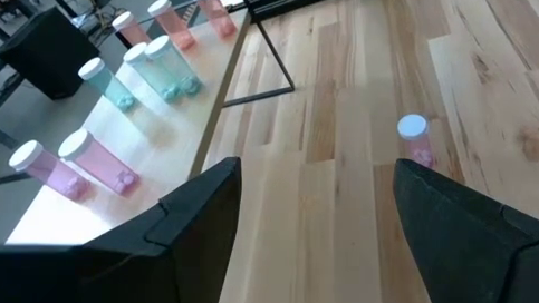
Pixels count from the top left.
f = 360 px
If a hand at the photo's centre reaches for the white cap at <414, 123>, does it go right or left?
right
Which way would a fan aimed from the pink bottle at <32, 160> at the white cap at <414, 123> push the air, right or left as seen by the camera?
right
